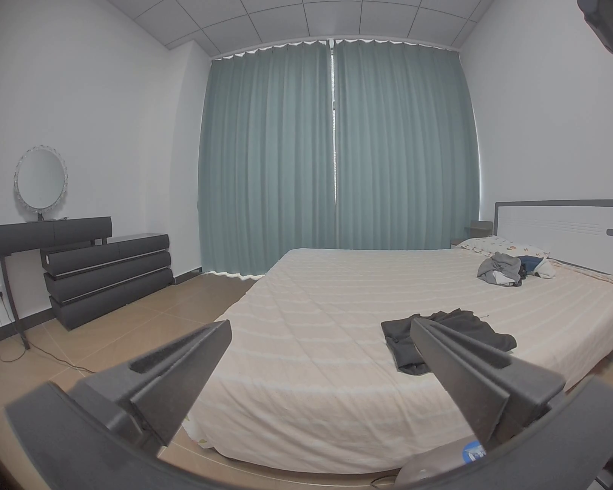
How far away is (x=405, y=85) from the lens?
1.601 metres

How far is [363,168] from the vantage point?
6.099ft

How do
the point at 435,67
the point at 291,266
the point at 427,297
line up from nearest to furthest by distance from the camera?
1. the point at 427,297
2. the point at 291,266
3. the point at 435,67

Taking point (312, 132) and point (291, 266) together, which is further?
point (312, 132)

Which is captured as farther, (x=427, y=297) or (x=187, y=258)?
(x=187, y=258)

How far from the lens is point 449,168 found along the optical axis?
169.7 cm

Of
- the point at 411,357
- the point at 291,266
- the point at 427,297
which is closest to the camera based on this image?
the point at 411,357

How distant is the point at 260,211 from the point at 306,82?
5.177 feet

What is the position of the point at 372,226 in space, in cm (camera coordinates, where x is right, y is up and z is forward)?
(67.3, 18.5, 194.1)

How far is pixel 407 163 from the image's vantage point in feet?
5.806

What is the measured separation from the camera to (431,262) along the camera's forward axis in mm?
1189

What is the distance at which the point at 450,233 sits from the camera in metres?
1.835

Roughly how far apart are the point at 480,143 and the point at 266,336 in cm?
263.4

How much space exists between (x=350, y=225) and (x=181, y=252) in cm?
187.0

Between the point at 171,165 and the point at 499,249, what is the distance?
3054mm

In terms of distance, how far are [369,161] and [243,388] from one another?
6.675ft

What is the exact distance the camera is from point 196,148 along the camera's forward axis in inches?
80.38

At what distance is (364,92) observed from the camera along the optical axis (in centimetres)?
170.2

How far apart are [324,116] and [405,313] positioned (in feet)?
6.630

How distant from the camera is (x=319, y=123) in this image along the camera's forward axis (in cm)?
184.2

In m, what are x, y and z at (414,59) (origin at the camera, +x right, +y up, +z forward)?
(1.266, 2.197, 1.503)

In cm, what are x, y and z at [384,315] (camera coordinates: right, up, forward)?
(25.0, -23.2, 59.5)

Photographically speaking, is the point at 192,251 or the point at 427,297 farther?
the point at 192,251
